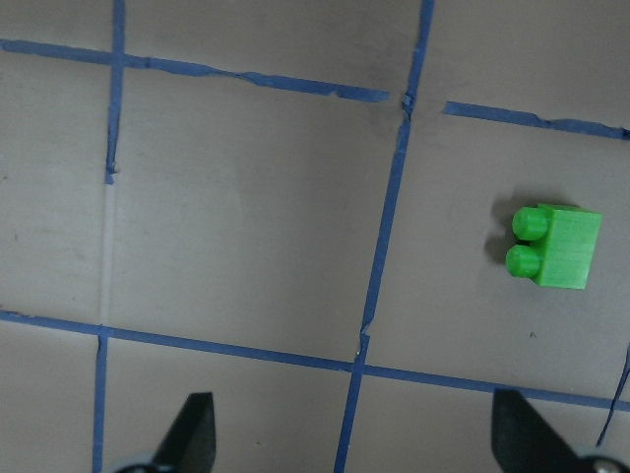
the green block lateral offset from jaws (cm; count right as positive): 17.7
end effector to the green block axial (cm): 20.0
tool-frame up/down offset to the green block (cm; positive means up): 3.8
